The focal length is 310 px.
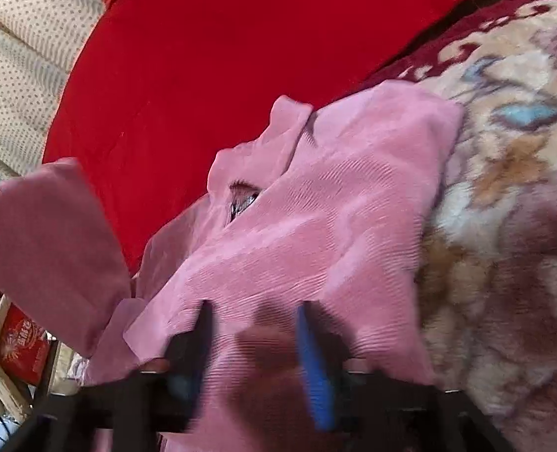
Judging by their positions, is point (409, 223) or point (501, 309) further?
point (409, 223)

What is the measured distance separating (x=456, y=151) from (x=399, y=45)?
0.716 feet

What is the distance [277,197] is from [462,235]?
0.10m

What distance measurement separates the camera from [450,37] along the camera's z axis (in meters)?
0.22

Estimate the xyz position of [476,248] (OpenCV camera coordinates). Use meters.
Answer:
(0.086, 0.009, 0.111)

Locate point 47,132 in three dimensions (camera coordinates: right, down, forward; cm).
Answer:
(-88.7, -37.2, 88.5)

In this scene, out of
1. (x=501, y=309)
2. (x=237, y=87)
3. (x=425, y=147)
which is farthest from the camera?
(x=237, y=87)

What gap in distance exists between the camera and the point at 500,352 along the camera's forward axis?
0.08 metres

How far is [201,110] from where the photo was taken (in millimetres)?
457

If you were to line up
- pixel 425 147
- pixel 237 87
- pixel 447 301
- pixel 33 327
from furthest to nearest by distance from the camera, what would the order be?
1. pixel 33 327
2. pixel 237 87
3. pixel 425 147
4. pixel 447 301

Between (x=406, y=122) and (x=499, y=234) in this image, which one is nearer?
(x=499, y=234)

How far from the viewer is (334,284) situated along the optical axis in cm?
11.5

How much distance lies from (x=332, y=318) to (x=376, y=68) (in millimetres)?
312

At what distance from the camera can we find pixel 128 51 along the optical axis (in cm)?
48.5

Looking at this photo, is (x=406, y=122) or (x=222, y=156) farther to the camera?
(x=222, y=156)

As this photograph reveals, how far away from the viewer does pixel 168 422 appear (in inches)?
2.58

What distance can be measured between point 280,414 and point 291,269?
0.210ft

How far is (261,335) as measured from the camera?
0.397 feet

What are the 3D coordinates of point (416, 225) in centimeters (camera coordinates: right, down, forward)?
(5.6, 0.0, 11.5)

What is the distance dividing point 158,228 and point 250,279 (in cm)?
49.6

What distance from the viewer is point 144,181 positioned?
567mm

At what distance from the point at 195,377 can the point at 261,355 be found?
41 mm

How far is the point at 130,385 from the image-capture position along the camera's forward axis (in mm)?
68
